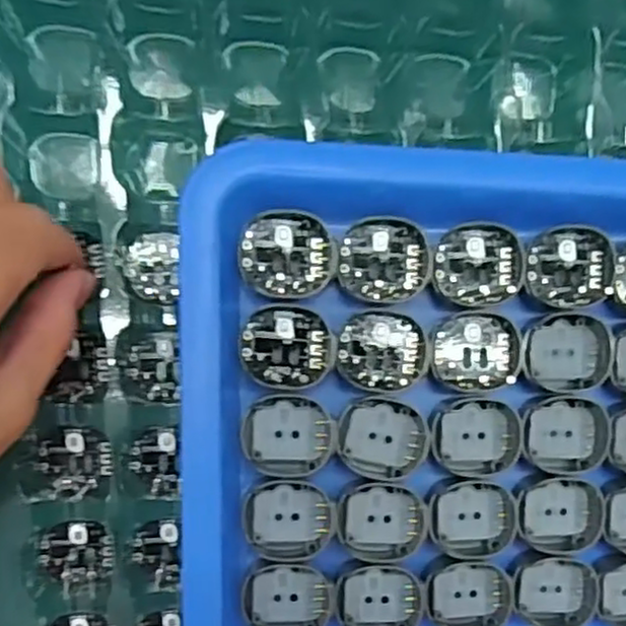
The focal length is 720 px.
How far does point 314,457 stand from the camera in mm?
220

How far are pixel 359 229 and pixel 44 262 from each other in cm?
9.1

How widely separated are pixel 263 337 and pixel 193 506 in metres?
0.055

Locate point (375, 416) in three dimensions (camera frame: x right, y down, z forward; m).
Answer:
(0.020, 0.034, 0.224)

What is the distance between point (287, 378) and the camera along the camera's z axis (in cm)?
22.1

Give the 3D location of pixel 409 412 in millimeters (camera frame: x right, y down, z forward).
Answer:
(31, 33, 225)

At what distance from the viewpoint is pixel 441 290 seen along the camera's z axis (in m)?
0.229

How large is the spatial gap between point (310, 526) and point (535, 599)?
0.080 metres

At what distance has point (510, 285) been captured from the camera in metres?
0.232

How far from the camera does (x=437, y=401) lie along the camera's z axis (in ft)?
0.742

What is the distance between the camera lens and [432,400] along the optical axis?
0.226 m

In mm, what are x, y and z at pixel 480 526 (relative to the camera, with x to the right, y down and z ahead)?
(55, 70, 224)

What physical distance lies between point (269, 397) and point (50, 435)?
0.083 meters

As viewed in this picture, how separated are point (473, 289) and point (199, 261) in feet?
0.278

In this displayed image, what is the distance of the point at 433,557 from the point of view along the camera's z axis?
0.221 m

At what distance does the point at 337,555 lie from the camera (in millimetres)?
218

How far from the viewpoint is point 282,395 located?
22.1 centimetres
